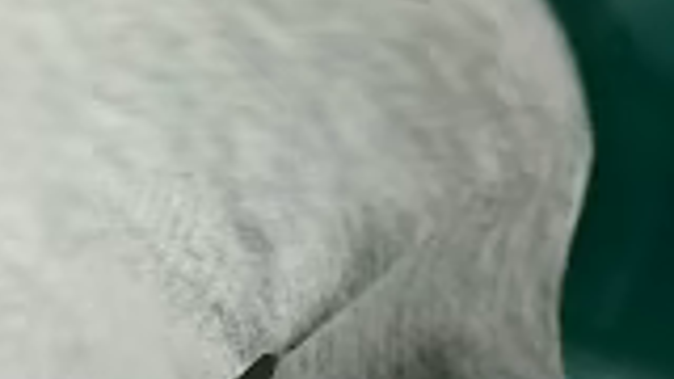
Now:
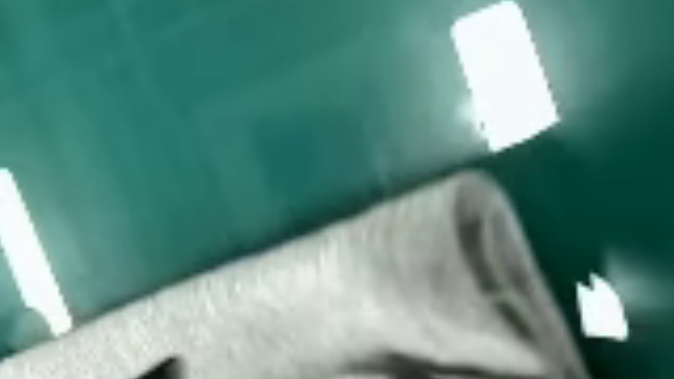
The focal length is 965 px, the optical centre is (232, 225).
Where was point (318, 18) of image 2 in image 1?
out of view
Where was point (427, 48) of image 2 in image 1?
out of view
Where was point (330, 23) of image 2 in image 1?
out of view
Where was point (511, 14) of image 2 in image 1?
out of view
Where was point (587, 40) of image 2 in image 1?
out of view
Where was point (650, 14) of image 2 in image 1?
out of view
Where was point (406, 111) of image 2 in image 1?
out of view
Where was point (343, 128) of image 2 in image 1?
out of view
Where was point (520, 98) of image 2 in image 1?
out of view
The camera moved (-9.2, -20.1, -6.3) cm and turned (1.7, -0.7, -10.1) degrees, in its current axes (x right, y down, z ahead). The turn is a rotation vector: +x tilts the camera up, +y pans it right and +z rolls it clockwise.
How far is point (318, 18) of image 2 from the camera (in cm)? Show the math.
In image 1: out of view, so can't triangulate
Depth ≈ 22.4 cm
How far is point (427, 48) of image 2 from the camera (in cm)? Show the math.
In image 1: out of view, so can't triangulate
Depth ≈ 21.1 cm
